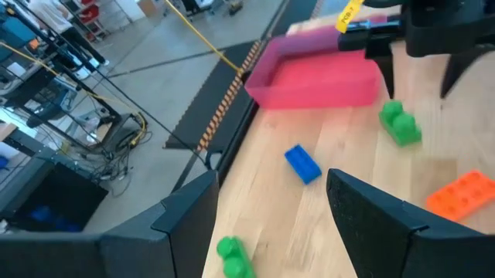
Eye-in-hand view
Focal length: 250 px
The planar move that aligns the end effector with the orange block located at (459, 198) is 22.0 cm right and 9.6 cm down.
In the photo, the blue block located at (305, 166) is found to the right of the gripper.
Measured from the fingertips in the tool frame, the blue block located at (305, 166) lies 7.6 cm right, 11.5 cm down and 25.8 cm forward.
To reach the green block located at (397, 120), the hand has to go right.
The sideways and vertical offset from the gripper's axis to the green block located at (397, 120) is 19.6 cm right and 3.6 cm down.
